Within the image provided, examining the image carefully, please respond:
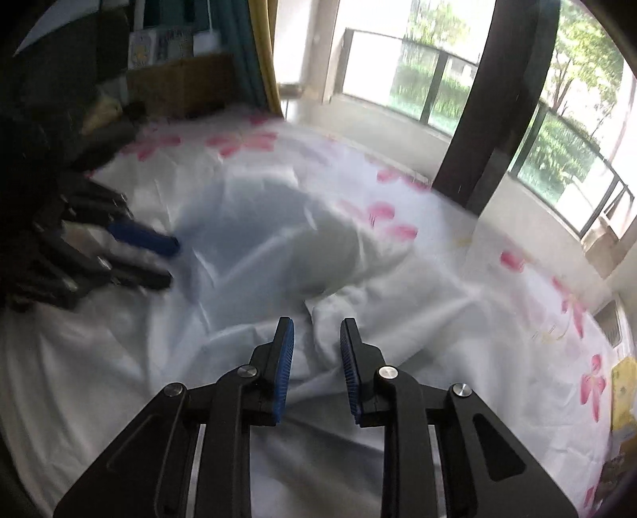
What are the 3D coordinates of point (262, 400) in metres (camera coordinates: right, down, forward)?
(-0.018, 0.044, 0.070)

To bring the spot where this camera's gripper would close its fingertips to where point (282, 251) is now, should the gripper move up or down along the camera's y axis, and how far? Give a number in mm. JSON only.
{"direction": "up", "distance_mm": 45}

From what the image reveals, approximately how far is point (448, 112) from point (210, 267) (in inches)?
71.30

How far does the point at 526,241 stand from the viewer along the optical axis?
1273mm

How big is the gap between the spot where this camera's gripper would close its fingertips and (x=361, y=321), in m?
0.027

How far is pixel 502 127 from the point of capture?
0.746ft

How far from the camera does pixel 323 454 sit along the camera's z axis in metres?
0.104

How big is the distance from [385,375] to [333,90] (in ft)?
6.929

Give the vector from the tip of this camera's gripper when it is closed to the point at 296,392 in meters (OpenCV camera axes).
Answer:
(-0.012, 0.031, -0.011)

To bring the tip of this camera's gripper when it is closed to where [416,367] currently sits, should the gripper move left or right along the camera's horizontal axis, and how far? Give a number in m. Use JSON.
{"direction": "right", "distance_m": 0.062}

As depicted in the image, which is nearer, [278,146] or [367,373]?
[367,373]

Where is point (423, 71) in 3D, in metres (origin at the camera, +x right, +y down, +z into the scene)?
(0.727, -1.319, 1.165)

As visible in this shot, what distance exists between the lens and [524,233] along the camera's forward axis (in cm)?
125.7

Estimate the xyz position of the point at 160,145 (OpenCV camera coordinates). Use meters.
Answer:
(-0.257, -0.199, 0.309)

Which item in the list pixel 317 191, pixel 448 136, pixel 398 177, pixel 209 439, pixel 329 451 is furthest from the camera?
pixel 448 136

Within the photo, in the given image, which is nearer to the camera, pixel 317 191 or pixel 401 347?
pixel 401 347

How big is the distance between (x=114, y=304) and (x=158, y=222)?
0.285 ft

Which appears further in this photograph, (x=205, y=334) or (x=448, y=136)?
(x=448, y=136)

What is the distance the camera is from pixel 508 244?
264 mm

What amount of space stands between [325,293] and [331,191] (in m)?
0.156

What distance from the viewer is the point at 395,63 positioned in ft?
4.044

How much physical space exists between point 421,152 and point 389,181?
1503 millimetres

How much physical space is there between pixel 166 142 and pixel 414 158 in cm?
165.0

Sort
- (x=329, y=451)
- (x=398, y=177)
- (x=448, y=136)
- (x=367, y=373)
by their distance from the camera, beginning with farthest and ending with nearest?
(x=448, y=136) > (x=398, y=177) > (x=329, y=451) > (x=367, y=373)

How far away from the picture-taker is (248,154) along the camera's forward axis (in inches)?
12.11

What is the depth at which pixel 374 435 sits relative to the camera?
110 millimetres

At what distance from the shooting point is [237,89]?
405mm
